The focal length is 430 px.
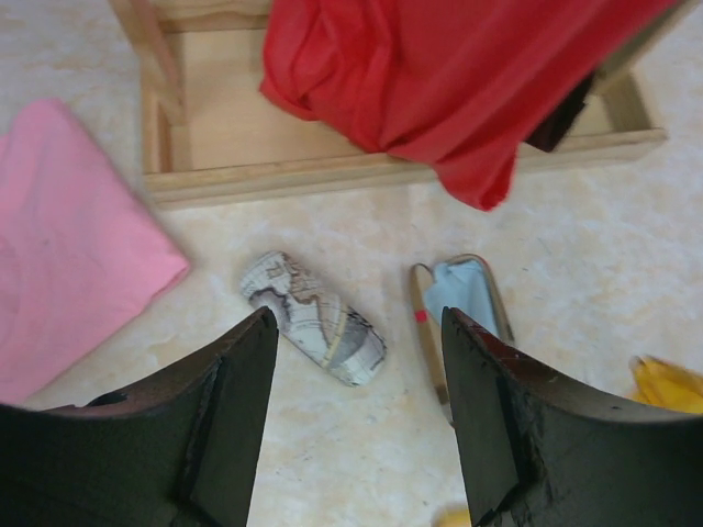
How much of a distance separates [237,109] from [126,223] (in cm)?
17.7

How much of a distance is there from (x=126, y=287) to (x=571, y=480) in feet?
1.36

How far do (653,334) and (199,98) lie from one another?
570 mm

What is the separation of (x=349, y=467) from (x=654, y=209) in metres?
0.47

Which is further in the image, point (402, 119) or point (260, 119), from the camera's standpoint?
point (260, 119)

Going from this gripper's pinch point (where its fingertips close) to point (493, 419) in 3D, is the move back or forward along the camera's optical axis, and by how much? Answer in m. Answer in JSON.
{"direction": "back", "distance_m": 0.057}

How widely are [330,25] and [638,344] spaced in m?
0.47

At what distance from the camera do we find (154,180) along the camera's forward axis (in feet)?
1.29

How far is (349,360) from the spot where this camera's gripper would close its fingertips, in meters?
0.25

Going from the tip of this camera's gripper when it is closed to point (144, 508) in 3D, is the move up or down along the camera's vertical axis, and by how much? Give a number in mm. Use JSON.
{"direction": "down", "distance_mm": 18}

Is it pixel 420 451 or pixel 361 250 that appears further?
pixel 361 250

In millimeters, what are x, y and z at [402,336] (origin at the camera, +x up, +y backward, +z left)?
(-74, -437, -46)

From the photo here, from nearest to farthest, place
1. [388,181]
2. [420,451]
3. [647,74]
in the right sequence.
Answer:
[420,451] → [388,181] → [647,74]

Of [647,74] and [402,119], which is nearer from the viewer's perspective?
[402,119]

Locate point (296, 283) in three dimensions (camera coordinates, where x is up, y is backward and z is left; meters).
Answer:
(-0.018, -0.401, 0.057)

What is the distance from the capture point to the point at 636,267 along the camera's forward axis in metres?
0.49

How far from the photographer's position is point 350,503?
388 millimetres

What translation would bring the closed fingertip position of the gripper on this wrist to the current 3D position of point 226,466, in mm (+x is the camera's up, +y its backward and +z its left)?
(-26, 54, 30)

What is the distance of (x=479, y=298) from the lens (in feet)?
1.36

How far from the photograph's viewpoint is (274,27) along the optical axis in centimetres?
45.1

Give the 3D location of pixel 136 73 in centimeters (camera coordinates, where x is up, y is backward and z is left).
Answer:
(21.7, -48.2, 25.0)

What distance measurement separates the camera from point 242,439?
10.7 cm

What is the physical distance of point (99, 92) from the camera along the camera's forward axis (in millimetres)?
469

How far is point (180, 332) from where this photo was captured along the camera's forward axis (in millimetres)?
411

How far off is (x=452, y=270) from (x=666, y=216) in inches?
11.89

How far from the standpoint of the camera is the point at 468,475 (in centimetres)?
11.4

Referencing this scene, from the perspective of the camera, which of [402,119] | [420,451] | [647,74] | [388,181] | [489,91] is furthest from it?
[647,74]
